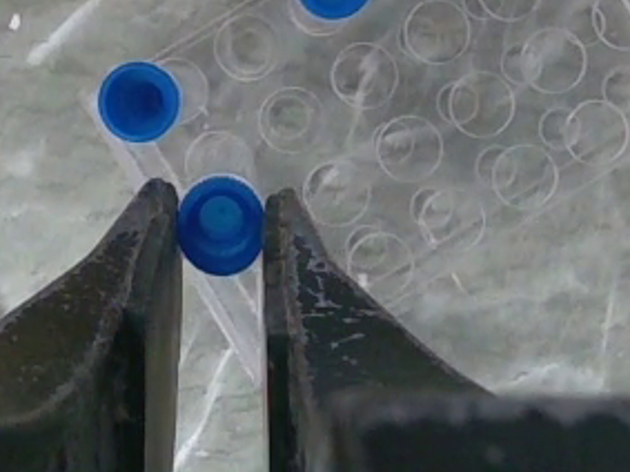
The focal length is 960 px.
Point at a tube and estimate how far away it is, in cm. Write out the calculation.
Location: (223, 230)
Endpoints: (221, 177), (221, 277)
Size in pixels = 277 − 177 = 100 px
Actual size ≈ 1.4 cm
Depth = focal length × actual size / size in pixels = 960 × 1.4 / 100 = 13.4 cm
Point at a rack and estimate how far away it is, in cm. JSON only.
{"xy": [488, 32], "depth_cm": 24.6}
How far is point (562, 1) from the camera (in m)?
0.246
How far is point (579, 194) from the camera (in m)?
0.248
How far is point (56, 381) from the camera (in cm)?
7.7
